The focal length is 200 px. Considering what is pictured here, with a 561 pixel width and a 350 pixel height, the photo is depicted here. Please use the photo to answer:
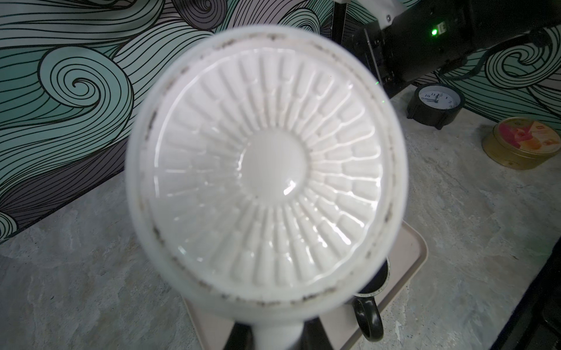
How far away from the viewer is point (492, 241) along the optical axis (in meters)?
0.332

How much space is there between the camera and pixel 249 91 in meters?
0.070

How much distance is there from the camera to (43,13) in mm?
342

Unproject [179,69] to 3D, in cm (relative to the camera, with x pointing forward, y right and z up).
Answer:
(6.3, -3.1, 3.3)

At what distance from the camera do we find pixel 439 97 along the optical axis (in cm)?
46.2

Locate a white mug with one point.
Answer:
[266,163]

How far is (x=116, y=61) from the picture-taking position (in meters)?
0.433

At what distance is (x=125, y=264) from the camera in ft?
1.295

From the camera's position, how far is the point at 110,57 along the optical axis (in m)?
0.424

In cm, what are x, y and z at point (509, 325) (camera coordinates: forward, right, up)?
(27.7, 32.8, -19.1)

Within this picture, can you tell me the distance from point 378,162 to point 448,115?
531mm

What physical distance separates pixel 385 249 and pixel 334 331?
306mm

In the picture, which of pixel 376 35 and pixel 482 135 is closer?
pixel 376 35

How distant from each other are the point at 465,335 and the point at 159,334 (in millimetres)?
465

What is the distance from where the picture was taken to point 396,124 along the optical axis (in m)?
0.068

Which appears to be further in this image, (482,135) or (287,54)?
(482,135)

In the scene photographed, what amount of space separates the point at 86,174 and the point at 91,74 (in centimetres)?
24.1

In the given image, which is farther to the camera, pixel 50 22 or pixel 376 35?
pixel 50 22
